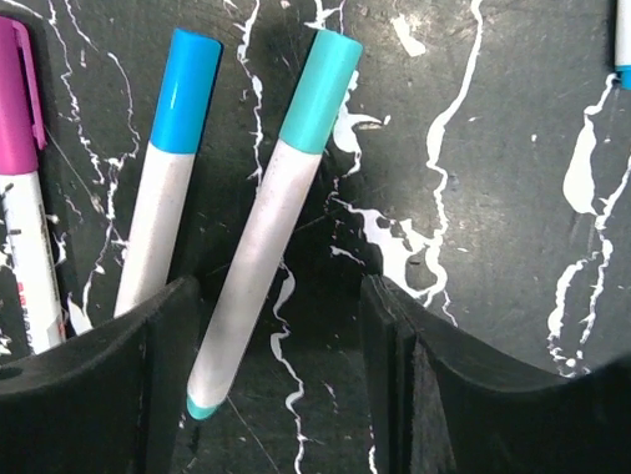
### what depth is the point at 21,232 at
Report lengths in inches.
Seen from the camera, the point at 21,232 lies at a depth of 5.3 in.

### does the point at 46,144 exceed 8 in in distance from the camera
no

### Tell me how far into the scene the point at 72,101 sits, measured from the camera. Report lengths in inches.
The point at 72,101 is at a depth of 5.2 in.

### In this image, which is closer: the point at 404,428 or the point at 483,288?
Between the point at 404,428 and the point at 483,288, the lens is nearest to the point at 404,428.

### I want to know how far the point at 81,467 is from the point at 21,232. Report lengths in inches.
A string stretched from the point at 81,467 to the point at 21,232 would measure 3.6 in.

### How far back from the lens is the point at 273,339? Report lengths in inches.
The depth of the point at 273,339 is 6.3 in.

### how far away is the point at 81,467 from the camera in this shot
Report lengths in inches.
In camera coordinates, the point at 81,467 has a depth of 2.6 in.

